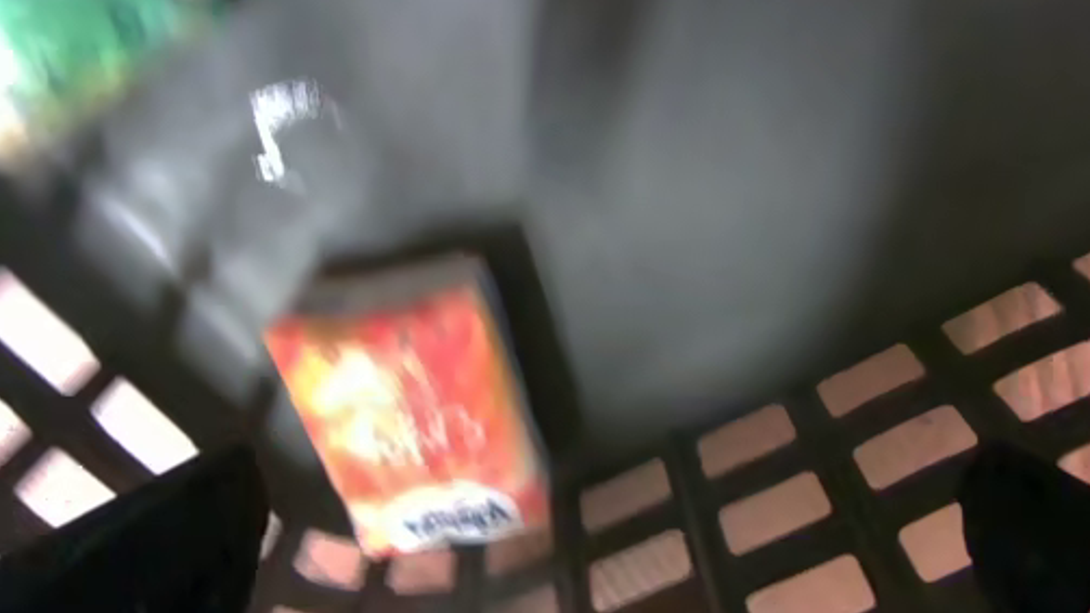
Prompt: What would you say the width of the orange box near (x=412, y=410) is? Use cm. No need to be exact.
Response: Just about 5 centimeters.

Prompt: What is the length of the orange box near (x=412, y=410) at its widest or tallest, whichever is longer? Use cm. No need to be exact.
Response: Roughly 7 centimeters at its longest.

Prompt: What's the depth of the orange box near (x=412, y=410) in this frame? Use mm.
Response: Approximately 166 millimeters.

